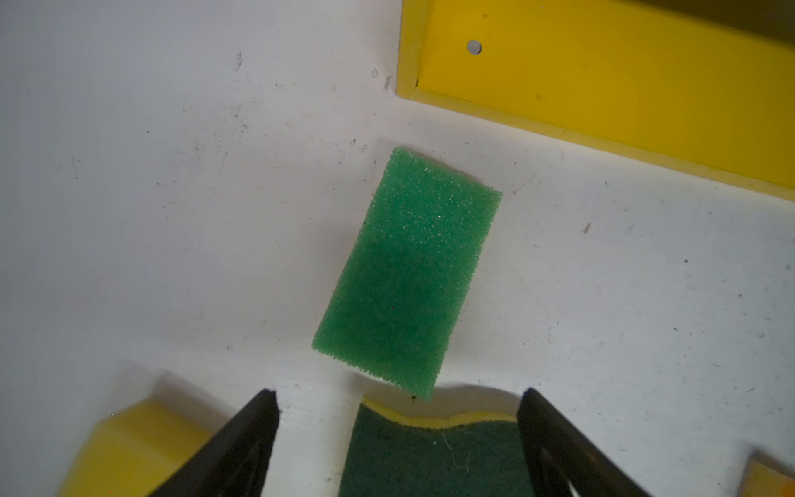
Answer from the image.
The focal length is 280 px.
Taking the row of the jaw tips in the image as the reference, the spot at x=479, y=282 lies above it.
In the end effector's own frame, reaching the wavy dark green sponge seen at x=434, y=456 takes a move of 1.9 centimetres to the right, 5.9 centimetres down and 1.6 centimetres forward.
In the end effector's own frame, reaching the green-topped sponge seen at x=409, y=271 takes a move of 0.9 centimetres to the right, 0.7 centimetres up and 6.7 centimetres forward.
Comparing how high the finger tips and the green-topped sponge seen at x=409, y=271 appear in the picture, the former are lower.
